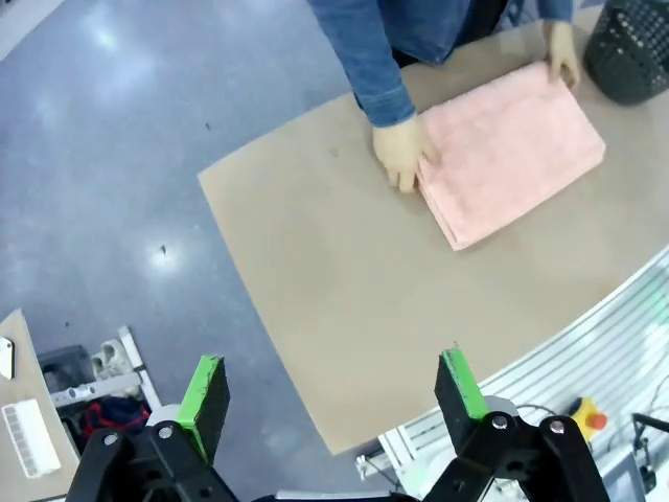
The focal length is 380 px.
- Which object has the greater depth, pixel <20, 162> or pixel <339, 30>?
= pixel <20, 162>
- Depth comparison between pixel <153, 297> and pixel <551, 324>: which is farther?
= pixel <153, 297>
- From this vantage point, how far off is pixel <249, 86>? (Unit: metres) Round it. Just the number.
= 1.7
